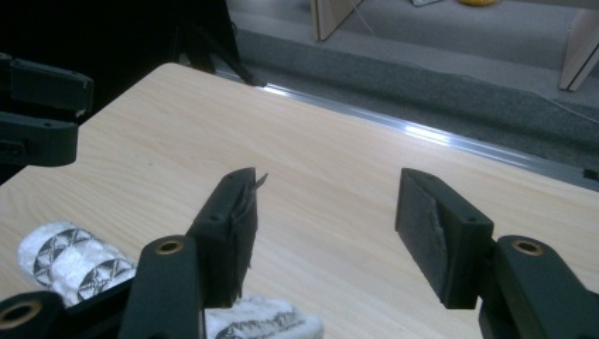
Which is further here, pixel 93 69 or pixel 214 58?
pixel 214 58

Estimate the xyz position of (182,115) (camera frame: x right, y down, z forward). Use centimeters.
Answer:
(-19.0, -8.9, 50.2)

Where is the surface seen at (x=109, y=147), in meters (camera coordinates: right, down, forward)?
(-0.296, -0.034, 0.476)

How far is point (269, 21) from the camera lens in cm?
185.6

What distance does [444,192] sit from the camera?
0.082 metres

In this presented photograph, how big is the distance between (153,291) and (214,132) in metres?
0.434

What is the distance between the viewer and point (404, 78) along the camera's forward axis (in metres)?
1.391

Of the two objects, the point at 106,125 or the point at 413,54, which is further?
the point at 413,54

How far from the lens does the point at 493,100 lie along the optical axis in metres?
1.245

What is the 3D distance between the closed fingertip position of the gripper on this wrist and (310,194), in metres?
0.269

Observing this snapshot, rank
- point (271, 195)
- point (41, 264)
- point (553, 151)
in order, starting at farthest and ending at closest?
point (553, 151) → point (271, 195) → point (41, 264)

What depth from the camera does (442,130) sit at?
119.3 cm

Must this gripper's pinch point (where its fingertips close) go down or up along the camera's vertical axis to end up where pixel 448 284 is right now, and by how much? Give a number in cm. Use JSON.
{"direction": "down", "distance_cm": 2.1}

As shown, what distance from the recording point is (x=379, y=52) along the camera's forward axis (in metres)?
1.527

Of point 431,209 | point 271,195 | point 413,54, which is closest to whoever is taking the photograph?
point 431,209

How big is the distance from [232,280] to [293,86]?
1.457m

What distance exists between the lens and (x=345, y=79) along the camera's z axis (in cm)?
144.3

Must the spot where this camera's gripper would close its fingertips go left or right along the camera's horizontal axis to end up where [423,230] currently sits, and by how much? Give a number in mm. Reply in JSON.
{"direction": "right", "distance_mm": 26}

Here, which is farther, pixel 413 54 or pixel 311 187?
pixel 413 54

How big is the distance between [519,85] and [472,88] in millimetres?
182

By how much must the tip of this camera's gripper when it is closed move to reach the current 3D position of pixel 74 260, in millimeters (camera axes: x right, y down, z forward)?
(-113, 36, 28)

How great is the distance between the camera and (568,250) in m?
0.301

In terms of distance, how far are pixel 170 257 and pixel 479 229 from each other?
6.7 centimetres

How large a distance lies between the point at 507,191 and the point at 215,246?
1.244 feet

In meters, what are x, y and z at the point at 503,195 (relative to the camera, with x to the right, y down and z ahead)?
(0.232, 0.030, 0.346)

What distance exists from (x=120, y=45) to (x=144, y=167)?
1021 millimetres

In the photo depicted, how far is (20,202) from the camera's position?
429 millimetres
